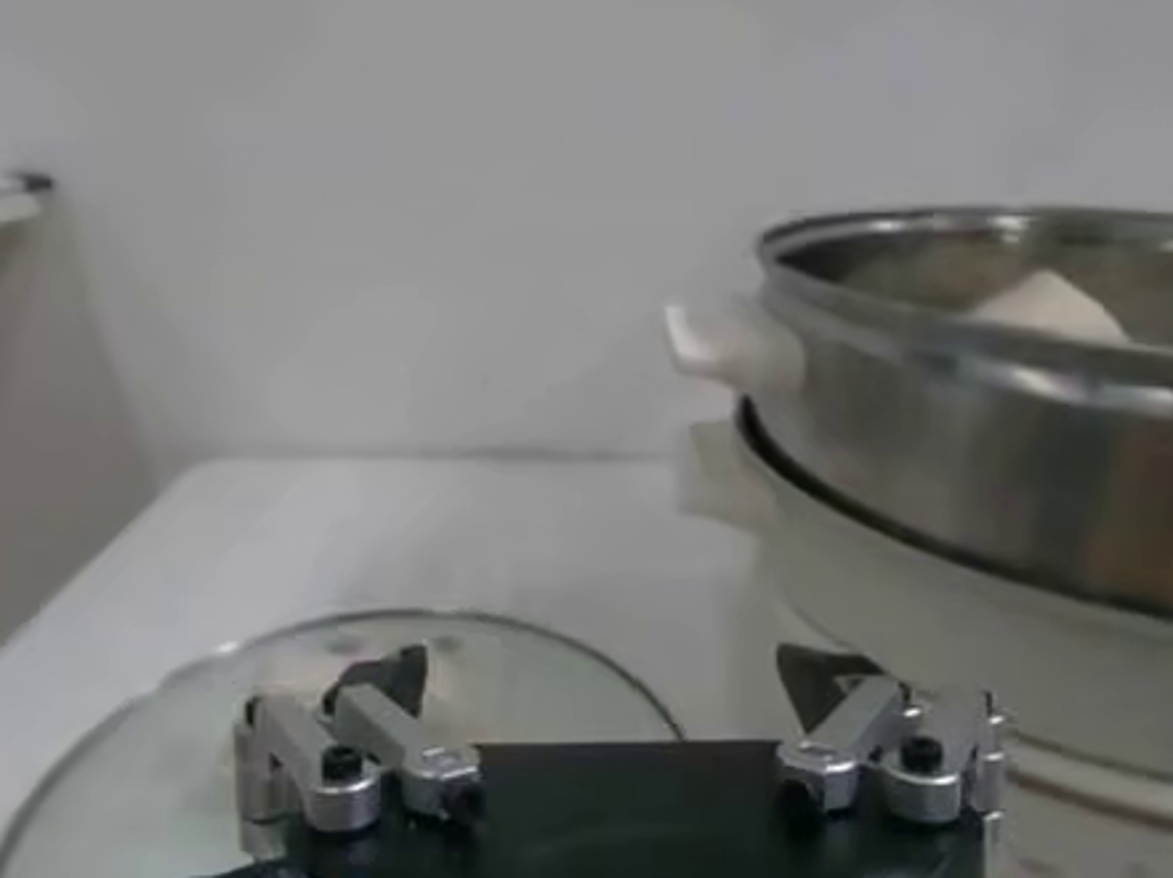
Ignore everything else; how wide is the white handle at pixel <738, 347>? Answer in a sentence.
It's about 4.6 cm across.
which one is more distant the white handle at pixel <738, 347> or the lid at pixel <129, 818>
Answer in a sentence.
The lid, it's more distant.
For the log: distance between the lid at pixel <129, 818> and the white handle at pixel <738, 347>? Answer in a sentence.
I get 31.4 cm.
